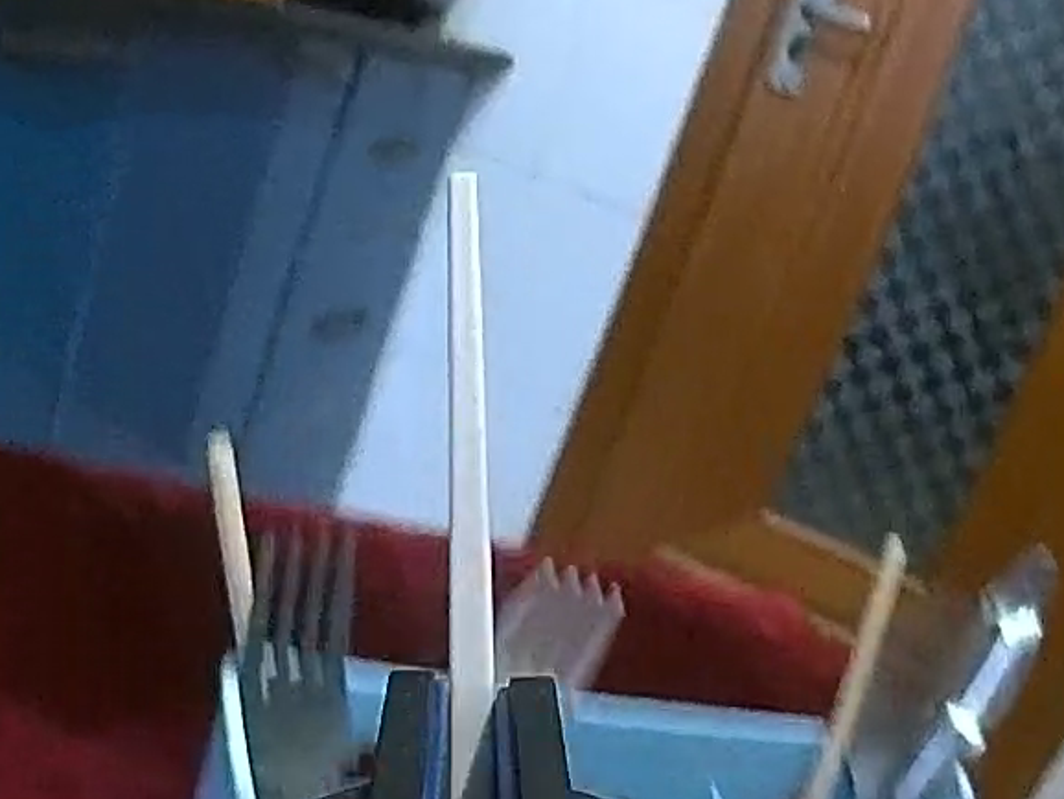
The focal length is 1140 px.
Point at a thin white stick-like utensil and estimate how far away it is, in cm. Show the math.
Pixel: (225, 510)
Opposite edges: (217, 429), (246, 637)
Size in the image = √((246 − 217)² + (637 − 429)²) = 210 px
True size ≈ 4.0 cm
Distance = focal length × true size ÷ size in the image = 1140 × 4.0 ÷ 210 = 21.7 cm
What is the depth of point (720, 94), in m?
1.44
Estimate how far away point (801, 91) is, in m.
1.40
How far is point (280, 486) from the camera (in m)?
1.50
